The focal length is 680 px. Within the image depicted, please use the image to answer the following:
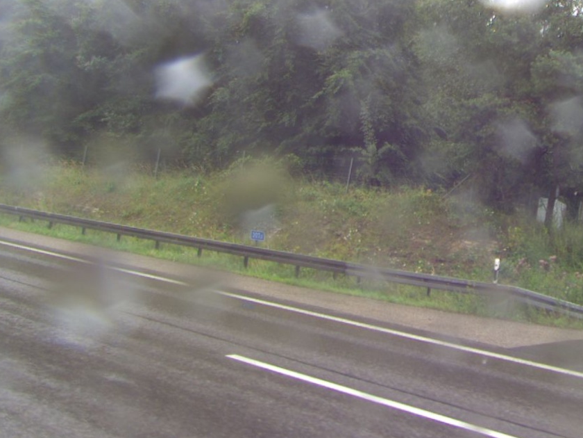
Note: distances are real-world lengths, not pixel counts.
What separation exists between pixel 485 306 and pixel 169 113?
22.3 meters

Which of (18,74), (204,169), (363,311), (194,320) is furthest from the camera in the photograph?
(18,74)

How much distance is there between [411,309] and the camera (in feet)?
48.7

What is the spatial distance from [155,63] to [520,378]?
78.7 ft

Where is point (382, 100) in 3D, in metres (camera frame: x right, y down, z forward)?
(3.43, -4.29, 25.69)

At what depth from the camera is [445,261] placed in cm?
1810

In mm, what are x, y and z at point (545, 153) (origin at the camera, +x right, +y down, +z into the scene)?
(7711, -1961, 20004)

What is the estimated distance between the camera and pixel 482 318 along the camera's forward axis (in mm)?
14445

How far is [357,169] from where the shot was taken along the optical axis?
88.1 feet

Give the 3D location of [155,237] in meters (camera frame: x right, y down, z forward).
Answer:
(-4.05, 0.56, 22.63)

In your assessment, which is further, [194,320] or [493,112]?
[493,112]

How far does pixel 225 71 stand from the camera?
3151cm

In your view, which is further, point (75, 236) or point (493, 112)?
point (75, 236)

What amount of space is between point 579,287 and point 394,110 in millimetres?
17081

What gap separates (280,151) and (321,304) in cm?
1574

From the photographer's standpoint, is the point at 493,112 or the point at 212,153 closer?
the point at 493,112

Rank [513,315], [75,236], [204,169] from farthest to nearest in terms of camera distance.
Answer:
[204,169], [75,236], [513,315]

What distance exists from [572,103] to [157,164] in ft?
69.1

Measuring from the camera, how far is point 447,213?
1958 cm

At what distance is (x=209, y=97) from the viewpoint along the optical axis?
115ft

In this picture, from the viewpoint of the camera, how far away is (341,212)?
2138cm

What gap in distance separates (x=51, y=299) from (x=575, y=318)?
10685 mm

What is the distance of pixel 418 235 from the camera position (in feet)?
62.5
